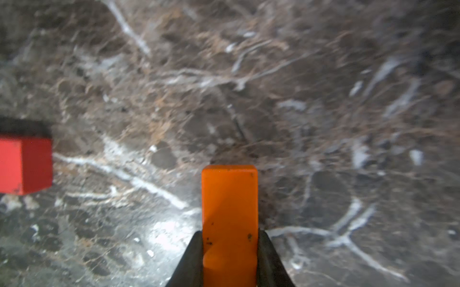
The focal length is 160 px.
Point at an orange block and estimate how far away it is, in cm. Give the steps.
Position in the image: (229, 182)
Endpoints: (203, 226), (257, 226)
Apparent size = 257 − 203 = 54 px
True size ≈ 2.7 cm
Depth = focal length × true size / apparent size = 160 × 2.7 / 54 = 8.0 cm
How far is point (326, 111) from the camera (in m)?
0.090
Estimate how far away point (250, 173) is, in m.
0.079
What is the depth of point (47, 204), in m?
0.107
